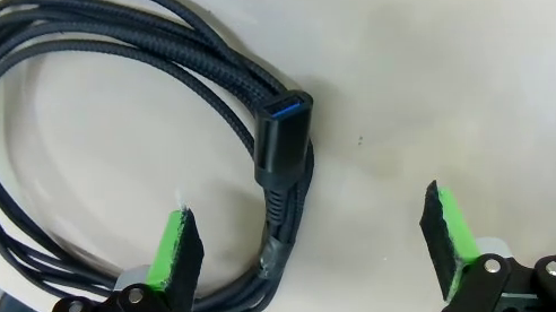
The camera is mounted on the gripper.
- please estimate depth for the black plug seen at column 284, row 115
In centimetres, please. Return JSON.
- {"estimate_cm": 12.4}
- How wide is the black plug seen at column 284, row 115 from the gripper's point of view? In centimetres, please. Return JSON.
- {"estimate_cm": 1.7}
